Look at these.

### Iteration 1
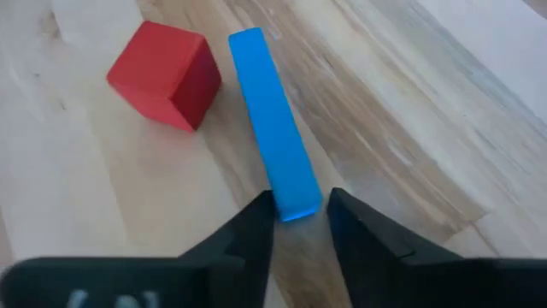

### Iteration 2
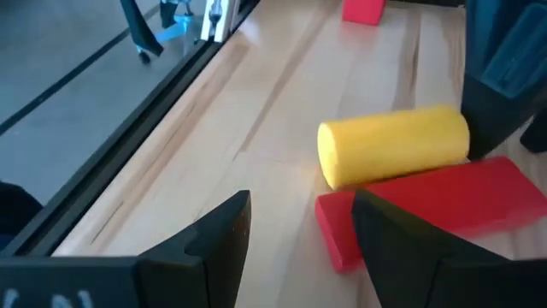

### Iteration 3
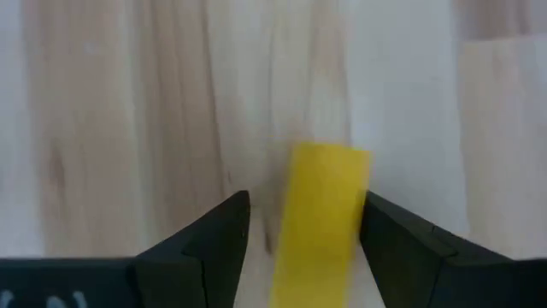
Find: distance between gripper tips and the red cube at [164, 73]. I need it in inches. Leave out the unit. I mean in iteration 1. 2.7
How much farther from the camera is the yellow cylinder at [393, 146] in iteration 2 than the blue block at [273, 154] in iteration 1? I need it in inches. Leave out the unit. 1.2
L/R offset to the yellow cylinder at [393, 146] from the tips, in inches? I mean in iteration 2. 1.5 to the right
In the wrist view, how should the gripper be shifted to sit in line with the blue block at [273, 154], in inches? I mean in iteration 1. 0.4 to the left; 1.1 up
